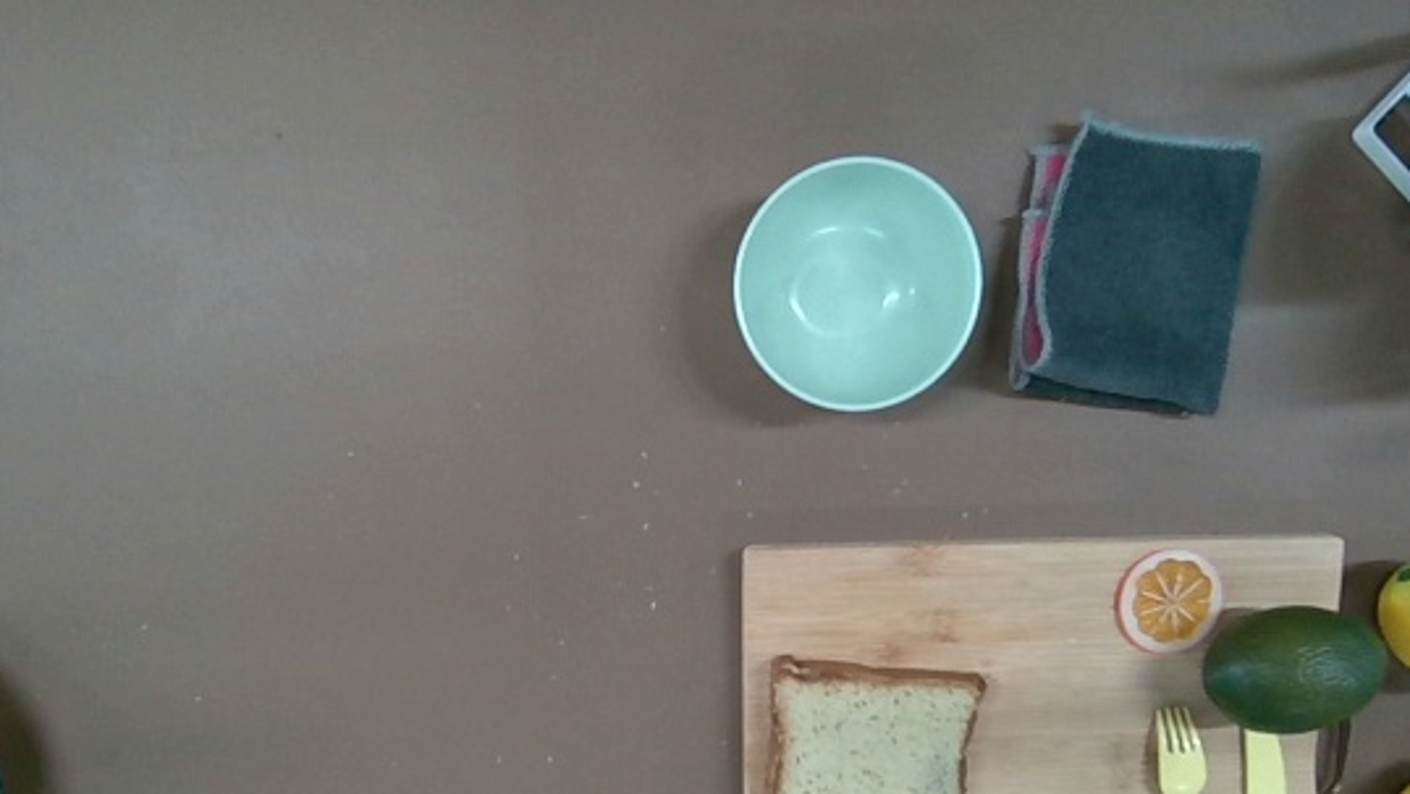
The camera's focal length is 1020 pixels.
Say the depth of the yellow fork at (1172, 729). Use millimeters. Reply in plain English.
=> Close to 559 millimeters.
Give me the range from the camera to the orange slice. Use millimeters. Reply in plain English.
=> Maybe 547 millimeters.
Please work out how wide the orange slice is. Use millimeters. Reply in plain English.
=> 57 millimeters, roughly.
